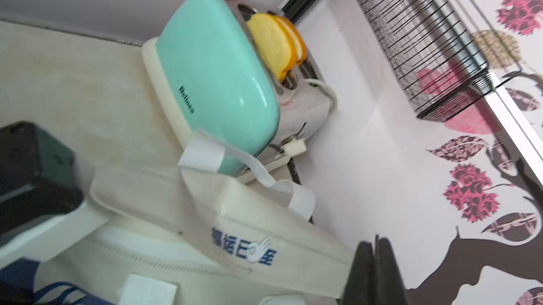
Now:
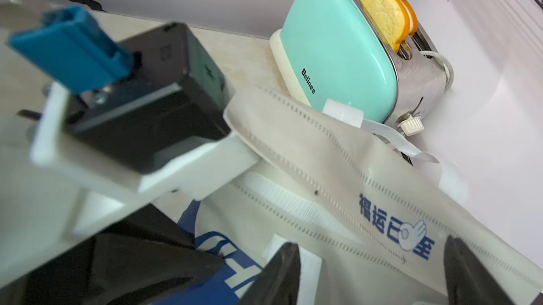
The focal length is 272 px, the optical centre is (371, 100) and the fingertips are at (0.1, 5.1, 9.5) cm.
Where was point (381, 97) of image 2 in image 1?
[263, 124]
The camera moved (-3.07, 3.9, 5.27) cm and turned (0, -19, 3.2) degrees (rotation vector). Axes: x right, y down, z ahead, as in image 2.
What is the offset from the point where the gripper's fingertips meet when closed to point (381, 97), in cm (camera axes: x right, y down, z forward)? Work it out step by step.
Match in image 1: (263, 124)
Lens distortion: small, but non-square pixels can throw off triangulation
Estimated depth: about 35.2 cm
Right of the camera = (x - centre x) * depth / focal length = (381 - 371) * 35.2 / 272 = 1.3 cm
Down from the camera = (y - centre y) * depth / focal length = (97 - 100) * 35.2 / 272 = -0.4 cm
Offset = (right, down, depth) - fingertips = (1.3, -0.4, 35.2) - (0.1, 5.1, 9.5) = (1.2, -5.5, 25.7) cm
Would closing now pinch that exact spot? no
